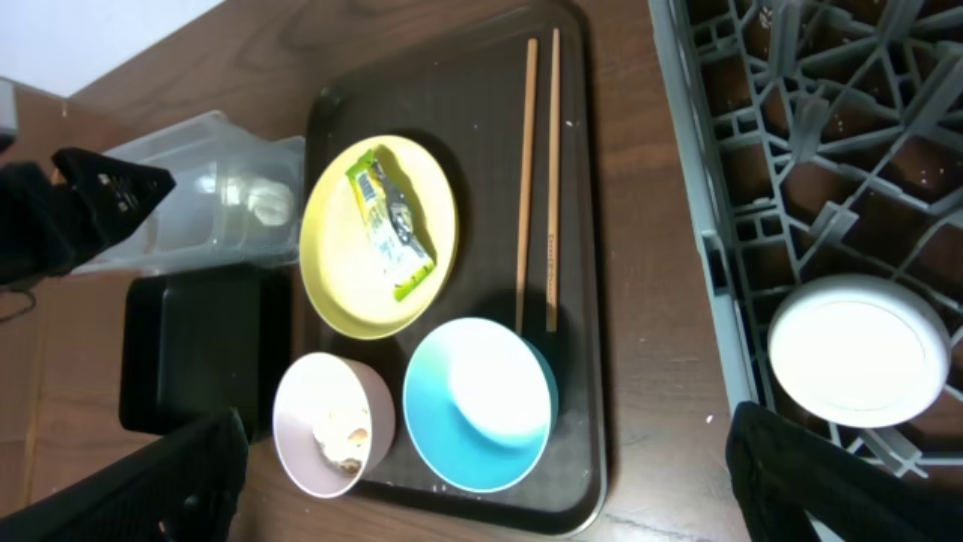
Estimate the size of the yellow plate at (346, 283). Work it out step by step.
True size ≈ 18.3 cm
Opposite edges: (378, 137), (378, 337)
Apparent size = 337 - 137 = 200 px
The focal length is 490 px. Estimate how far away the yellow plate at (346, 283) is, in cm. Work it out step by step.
Depth = focal length * true size / apparent size = 490 * 18.3 / 200 = 44.8 cm
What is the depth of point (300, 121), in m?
0.538
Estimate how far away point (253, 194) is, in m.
0.472
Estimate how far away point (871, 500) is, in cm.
6.1
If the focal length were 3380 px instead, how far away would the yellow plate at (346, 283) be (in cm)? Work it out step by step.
Depth = focal length * true size / apparent size = 3380 * 18.3 / 200 = 309.3 cm
